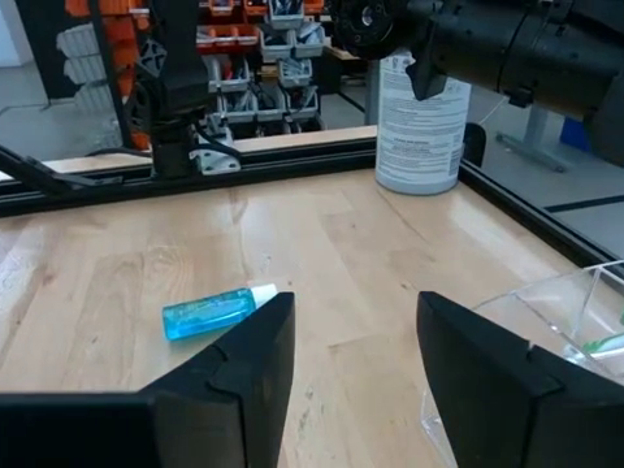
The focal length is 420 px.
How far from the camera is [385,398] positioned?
27.4 cm

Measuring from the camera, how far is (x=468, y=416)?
0.077m

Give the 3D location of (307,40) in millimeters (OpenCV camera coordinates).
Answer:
(-21, -918, 1993)

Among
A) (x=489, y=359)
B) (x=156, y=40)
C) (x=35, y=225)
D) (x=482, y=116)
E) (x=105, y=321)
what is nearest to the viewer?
(x=489, y=359)

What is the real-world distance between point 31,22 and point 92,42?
5.601 feet

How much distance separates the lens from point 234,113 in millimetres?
2111

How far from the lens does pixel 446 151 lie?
497 millimetres

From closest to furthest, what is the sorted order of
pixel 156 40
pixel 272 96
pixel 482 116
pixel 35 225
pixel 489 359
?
pixel 489 359 → pixel 156 40 → pixel 35 225 → pixel 272 96 → pixel 482 116

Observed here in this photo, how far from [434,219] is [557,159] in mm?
2682

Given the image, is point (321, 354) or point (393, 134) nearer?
point (321, 354)

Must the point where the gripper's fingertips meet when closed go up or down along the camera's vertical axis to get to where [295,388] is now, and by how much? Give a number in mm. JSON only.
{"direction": "down", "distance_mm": 85}

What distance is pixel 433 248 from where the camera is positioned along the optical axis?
421 mm

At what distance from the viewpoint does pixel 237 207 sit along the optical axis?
1.672 feet

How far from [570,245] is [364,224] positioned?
20.3cm

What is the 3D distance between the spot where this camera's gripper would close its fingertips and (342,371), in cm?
20.2

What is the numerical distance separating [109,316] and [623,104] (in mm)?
368

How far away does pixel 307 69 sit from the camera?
81.84 inches

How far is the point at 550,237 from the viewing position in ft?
1.381

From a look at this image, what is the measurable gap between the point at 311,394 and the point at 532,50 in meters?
0.246

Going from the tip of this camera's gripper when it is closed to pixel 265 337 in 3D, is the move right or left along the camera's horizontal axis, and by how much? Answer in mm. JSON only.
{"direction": "left", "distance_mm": 20}

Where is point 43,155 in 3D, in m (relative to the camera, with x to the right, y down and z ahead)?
(-1.699, -0.498, 2.650)

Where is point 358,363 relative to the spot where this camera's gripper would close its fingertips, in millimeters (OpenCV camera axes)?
(22, 74, 191)

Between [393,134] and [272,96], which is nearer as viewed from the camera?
[393,134]

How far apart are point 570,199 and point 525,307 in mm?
2353

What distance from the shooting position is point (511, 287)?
1.203 ft

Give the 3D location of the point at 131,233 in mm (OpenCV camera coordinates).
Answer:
(-199, -1, 465)

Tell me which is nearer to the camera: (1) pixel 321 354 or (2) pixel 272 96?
(1) pixel 321 354
